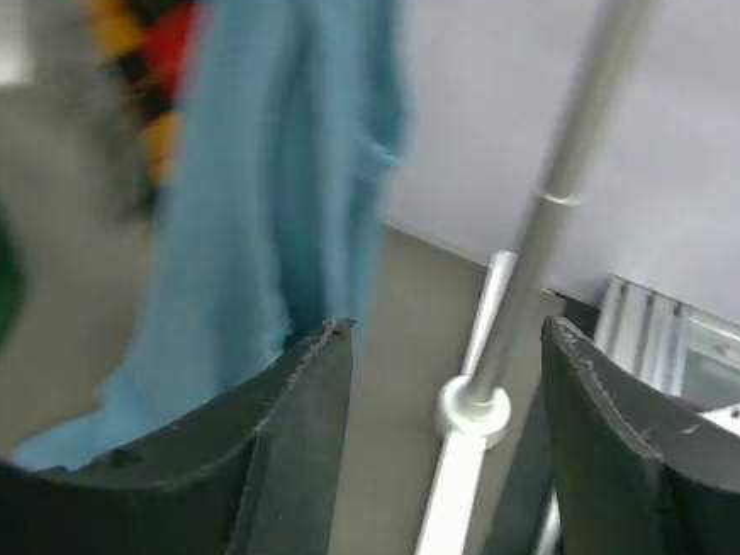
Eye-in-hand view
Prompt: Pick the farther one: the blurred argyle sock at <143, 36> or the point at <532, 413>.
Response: The farther one is the point at <532, 413>.

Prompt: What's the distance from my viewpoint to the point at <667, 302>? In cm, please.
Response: Somewhere near 66.8 cm.

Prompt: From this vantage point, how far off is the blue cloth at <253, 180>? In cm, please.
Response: It's roughly 27.8 cm from the lens.

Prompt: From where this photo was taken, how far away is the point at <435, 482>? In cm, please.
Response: 49.6 cm from the camera.

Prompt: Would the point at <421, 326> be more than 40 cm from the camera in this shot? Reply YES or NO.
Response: YES.

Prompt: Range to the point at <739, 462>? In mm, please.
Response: 67 mm or so.

